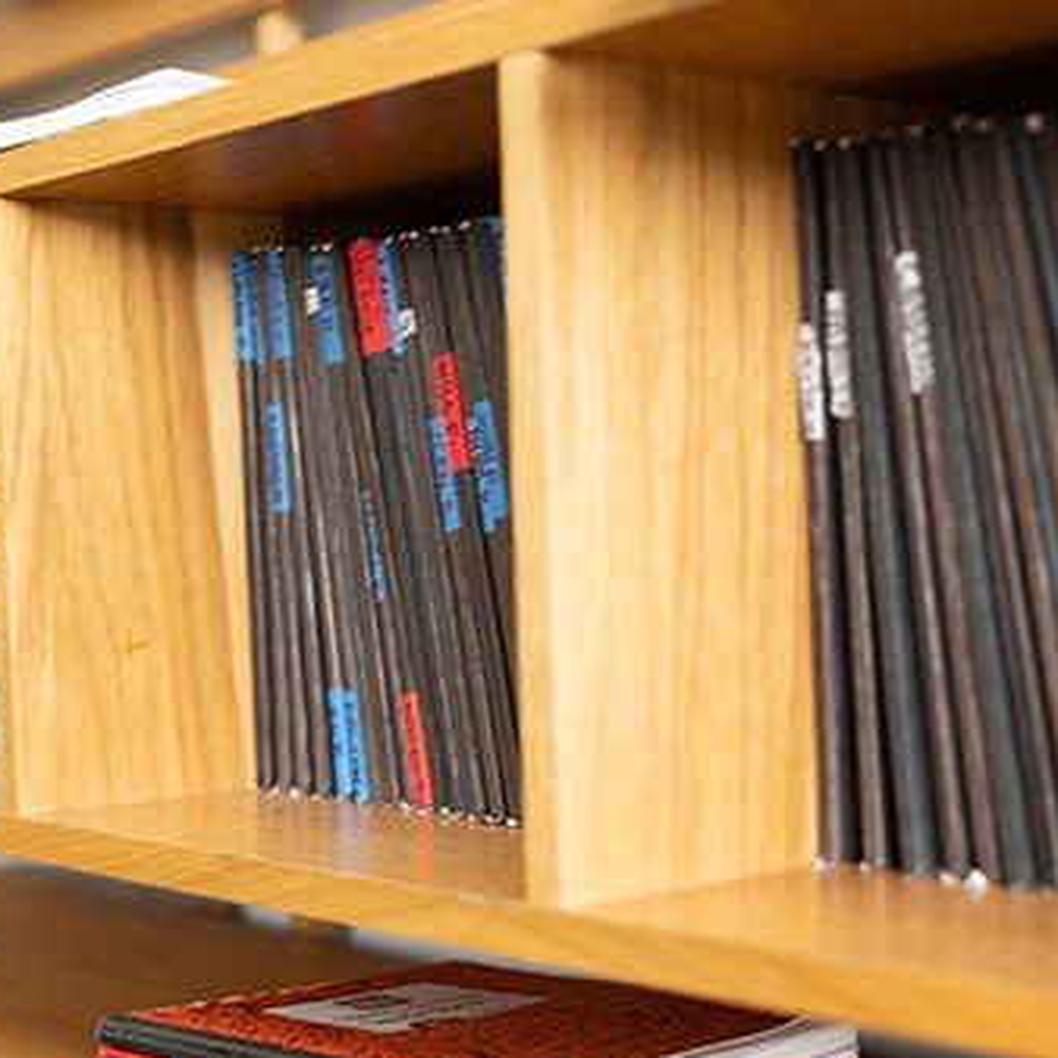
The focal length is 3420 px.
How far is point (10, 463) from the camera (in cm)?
175.9
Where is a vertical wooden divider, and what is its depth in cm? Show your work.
Position in the image: (657, 475)
Opposite edges: (651, 67), (663, 890)
Apparent span = √((663 − 651)² + (890 − 67)²) = 823 px
True span ≈ 35.0 cm
Distance from the camera = focal length × true span ÷ apparent span = 3420 × 35.0 ÷ 823 = 145.4 cm
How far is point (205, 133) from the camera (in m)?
1.602
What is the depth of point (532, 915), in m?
1.436
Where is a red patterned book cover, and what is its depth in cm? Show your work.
Position in the image: (475, 1040)
Opposite edges: (98, 1034), (852, 1040)
Apparent span = √((852 − 98)² + (1040 − 1034)²) = 754 px
True span ≈ 36.3 cm
Distance from the camera = focal length × true span ÷ apparent span = 3420 × 36.3 ÷ 754 = 164.6 cm
